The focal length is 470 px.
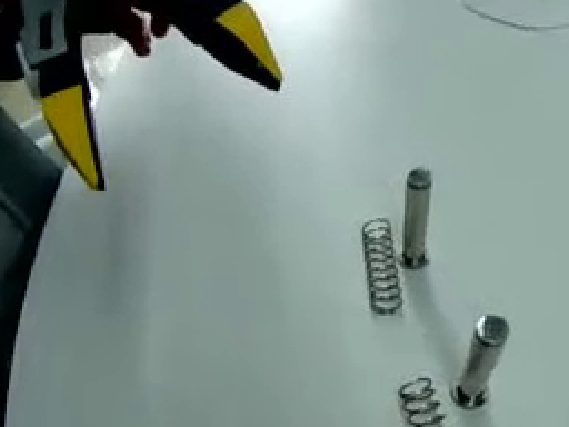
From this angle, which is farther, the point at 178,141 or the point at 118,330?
the point at 178,141

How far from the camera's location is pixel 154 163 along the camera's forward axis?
0.334 m

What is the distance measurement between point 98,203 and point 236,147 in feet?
0.349

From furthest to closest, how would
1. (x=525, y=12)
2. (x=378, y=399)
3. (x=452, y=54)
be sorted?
(x=525, y=12) → (x=452, y=54) → (x=378, y=399)

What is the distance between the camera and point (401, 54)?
40.1 cm

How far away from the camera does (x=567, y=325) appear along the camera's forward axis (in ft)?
0.629

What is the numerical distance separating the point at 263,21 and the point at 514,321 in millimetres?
418

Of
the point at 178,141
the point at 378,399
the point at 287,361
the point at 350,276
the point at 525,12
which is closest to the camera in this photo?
the point at 378,399

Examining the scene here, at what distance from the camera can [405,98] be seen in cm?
34.6

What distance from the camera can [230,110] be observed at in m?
0.366

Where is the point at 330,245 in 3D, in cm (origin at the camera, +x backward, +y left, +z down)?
(-25.4, -2.5, 1.7)

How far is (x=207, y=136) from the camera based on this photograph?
1.135ft

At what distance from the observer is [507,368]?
0.185 metres

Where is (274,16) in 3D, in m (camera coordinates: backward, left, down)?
(-0.499, 0.024, -0.217)

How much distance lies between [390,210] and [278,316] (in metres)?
0.091

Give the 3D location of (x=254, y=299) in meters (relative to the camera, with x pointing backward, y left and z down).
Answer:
(-0.238, 0.016, 0.043)

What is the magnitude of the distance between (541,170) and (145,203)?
26.3 cm

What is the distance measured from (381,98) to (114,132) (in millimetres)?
222

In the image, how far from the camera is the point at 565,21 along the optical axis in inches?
17.53

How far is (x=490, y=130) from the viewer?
0.307m

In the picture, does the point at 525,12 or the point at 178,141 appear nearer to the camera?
the point at 178,141

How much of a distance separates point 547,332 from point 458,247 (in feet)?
0.222

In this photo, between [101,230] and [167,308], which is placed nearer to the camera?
[167,308]
